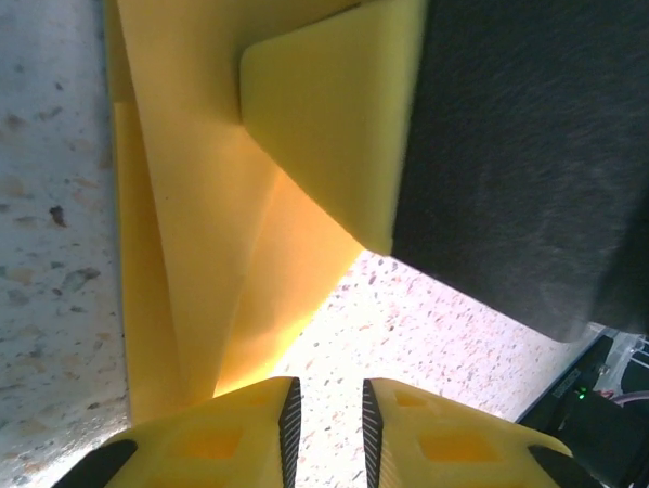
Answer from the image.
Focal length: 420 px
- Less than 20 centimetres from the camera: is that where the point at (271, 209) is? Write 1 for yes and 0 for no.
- 1
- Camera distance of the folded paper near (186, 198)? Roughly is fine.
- 8 centimetres
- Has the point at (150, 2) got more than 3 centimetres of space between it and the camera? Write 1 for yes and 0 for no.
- 1
